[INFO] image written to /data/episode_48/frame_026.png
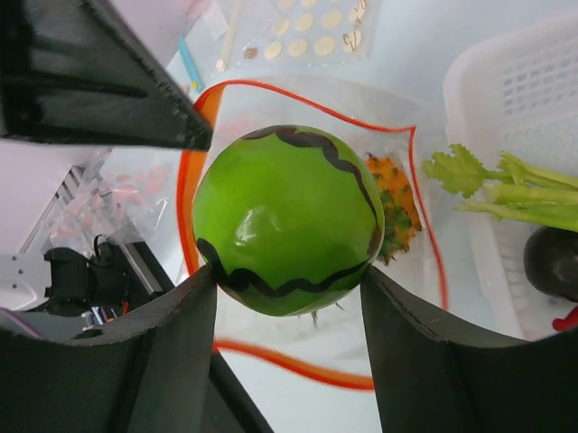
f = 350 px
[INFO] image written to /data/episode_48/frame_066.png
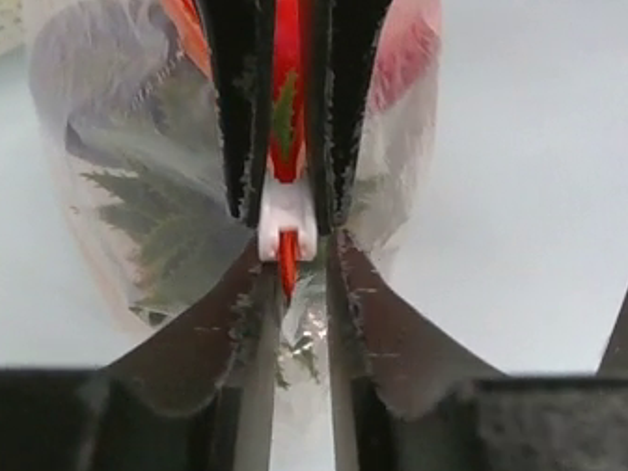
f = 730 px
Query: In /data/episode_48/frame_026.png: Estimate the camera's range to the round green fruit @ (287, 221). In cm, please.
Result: approx. 12.5 cm
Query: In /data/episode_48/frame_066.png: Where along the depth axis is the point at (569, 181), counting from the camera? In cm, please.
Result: approx. 36.4 cm
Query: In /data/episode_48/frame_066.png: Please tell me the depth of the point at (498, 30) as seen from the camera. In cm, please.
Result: approx. 40.2 cm
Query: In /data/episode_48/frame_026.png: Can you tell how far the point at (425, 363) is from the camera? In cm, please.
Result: approx. 7.8 cm
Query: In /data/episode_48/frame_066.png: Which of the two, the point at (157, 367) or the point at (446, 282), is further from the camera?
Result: the point at (446, 282)
